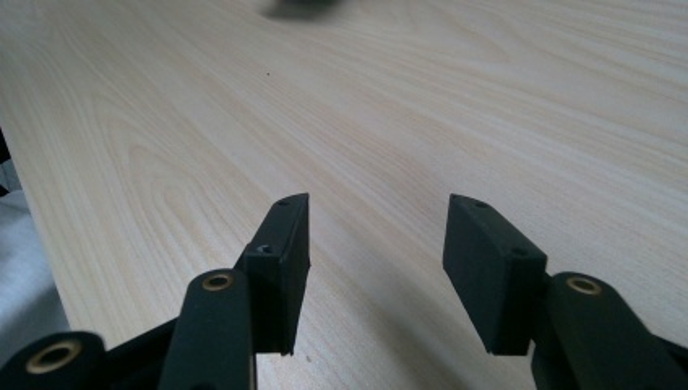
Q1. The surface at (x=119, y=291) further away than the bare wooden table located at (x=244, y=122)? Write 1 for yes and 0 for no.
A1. 0

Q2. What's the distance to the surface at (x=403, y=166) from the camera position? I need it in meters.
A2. About 0.160m from the camera.

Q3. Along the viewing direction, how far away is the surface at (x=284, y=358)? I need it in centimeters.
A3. 13.0cm, roughly.

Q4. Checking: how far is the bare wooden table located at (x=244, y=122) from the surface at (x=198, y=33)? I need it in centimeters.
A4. That's roughly 11.8cm.

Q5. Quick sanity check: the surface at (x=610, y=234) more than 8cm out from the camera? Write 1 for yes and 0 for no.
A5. 1

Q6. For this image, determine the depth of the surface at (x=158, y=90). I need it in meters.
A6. Looks like 0.244m.

